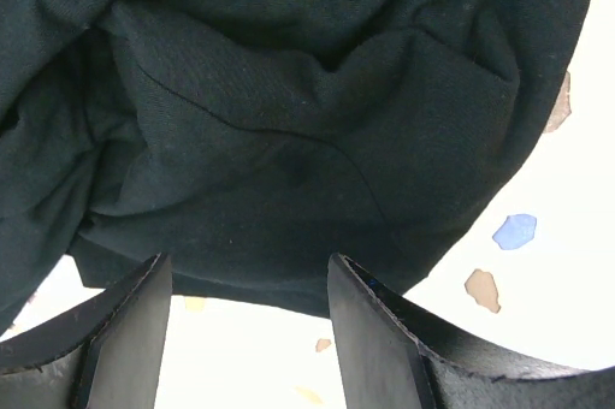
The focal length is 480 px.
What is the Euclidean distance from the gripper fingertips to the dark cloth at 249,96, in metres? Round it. approximately 0.05 m
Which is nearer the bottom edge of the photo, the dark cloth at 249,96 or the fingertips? the fingertips
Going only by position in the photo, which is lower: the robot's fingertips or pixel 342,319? pixel 342,319
